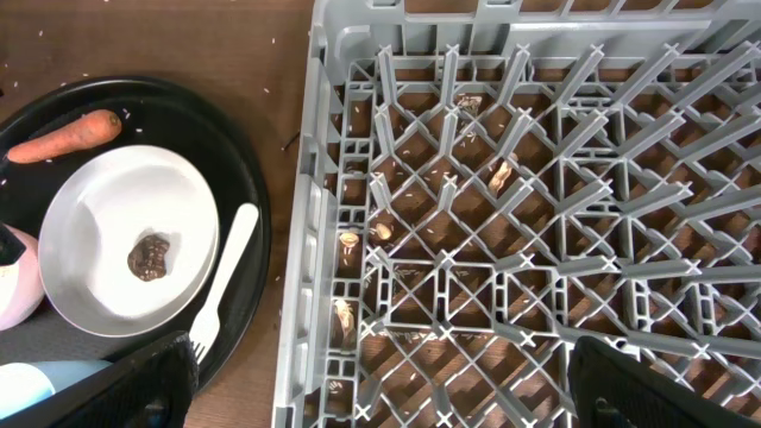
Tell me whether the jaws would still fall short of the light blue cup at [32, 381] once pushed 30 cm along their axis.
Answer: No.
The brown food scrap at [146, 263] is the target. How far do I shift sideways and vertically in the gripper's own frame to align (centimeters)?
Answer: The gripper should go 22.1 cm left and 12.3 cm down.
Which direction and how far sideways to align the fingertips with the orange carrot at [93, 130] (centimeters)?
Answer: 29.1 cm left.
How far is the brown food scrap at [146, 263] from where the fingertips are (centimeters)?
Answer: Close to 34.7 cm.
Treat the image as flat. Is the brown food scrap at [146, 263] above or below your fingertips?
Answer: The brown food scrap at [146, 263] appears above the fingertips in the image.
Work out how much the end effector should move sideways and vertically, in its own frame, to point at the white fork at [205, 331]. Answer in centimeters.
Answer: The in-plane displacement from the gripper axis to the white fork at [205, 331] amounts to 16.1 cm left and 17.5 cm down.
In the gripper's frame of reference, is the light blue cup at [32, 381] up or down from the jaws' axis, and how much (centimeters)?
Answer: The TCP, moving up or down in the end effector's frame to center on the light blue cup at [32, 381], needs to go 17.4 cm down.
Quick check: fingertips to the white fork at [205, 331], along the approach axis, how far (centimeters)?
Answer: Looks like 20.5 cm.
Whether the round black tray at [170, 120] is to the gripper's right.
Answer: No.
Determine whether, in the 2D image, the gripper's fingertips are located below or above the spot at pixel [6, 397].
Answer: In the 2D image, the gripper's fingertips are above the spot at pixel [6, 397].
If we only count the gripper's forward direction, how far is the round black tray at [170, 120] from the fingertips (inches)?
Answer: Still 13.5 in.
